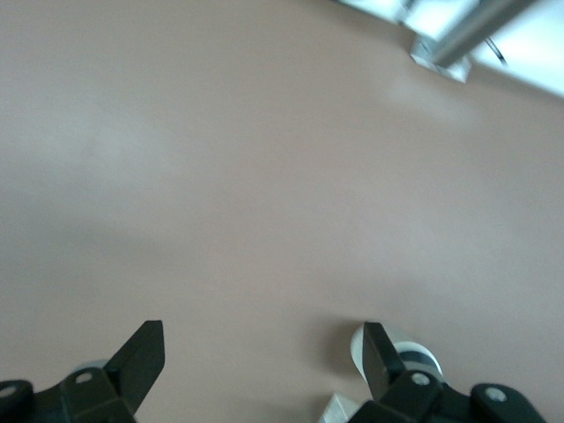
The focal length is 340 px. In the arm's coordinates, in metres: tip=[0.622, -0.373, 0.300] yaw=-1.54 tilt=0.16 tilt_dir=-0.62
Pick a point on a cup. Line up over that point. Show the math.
Cup: pixel (426, 356)
Where the gripper would land: (256, 271)
Error right in the image ≈ 0.194 m
Error up in the image ≈ -0.095 m
Image right, in the arm's axes = (cos(yaw), sin(yaw)) = (cos(-1.54), sin(-1.54)) = (0.031, -1.000)
Image up, in the arm's axes = (-sin(yaw), cos(yaw)) = (1.000, 0.031)
Move = error right × image right + error up × image up = 0.194 × (0.031, -1.000) + (-0.095) × (1.000, 0.031) = (-0.089, -0.197) m
New position = tip + move = (0.622, -0.373) + (-0.089, -0.197) = (0.533, -0.570) m
Distance to move = √((-0.089)² + (-0.197)²) = 0.216 m
Lined up before moving (within 0.02 m)? 0.216 ≥ 0.02, so no
